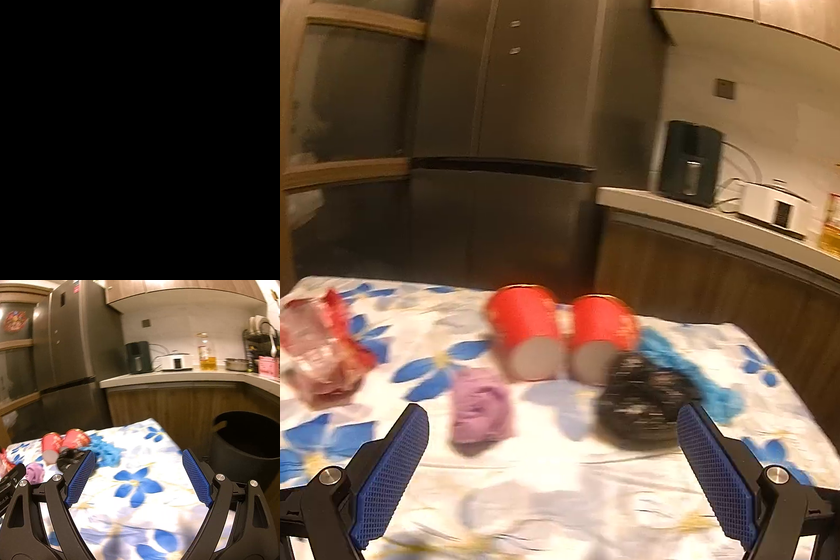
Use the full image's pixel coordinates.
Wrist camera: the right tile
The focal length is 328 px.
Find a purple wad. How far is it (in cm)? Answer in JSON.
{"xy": [480, 406], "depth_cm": 20.5}
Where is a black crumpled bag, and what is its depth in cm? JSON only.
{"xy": [639, 404], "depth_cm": 22.9}
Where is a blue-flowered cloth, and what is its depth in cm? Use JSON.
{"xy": [554, 504], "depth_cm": 18.5}
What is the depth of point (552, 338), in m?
0.279
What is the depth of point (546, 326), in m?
0.289
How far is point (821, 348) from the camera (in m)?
0.683
